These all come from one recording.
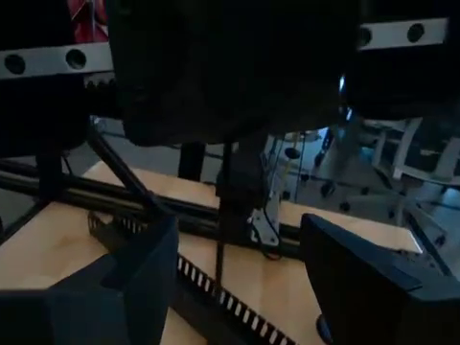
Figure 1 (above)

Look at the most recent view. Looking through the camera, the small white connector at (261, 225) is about 0.595 m away.
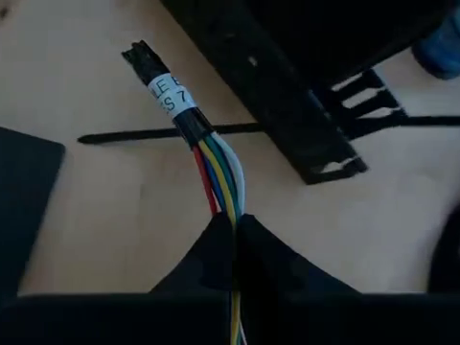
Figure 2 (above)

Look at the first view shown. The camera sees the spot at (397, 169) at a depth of 1.824 m.
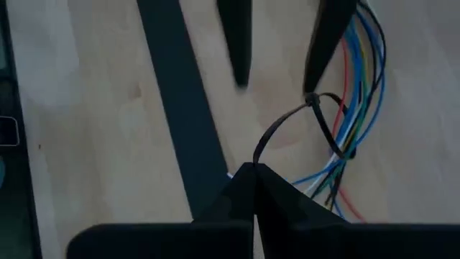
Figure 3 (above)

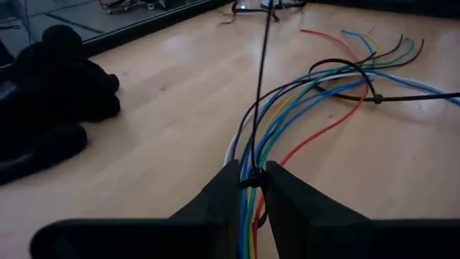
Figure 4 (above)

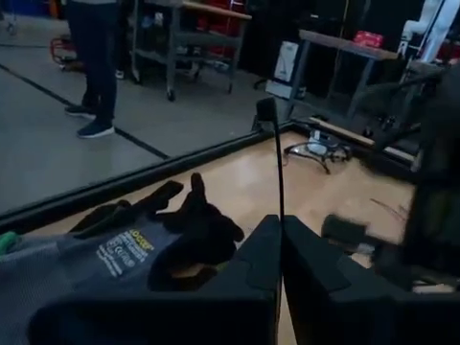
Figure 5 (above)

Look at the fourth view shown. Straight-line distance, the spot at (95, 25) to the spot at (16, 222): 3.462 m.
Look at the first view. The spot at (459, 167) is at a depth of 1.778 m.
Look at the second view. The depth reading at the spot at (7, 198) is 0.137 m.
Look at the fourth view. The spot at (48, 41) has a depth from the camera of 0.205 m.
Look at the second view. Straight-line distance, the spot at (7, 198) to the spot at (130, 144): 0.065 m.
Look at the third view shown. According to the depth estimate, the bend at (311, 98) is 0.230 m from the camera.
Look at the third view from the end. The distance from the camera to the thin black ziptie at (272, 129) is 0.241 m.
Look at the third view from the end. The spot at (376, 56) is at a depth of 0.220 m.
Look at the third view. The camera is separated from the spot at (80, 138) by 0.315 m.
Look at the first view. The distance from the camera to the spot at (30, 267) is 0.455 m.
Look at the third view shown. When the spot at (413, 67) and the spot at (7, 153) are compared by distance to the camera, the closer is the spot at (413, 67).
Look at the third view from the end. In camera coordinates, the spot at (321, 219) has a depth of 0.057 m.
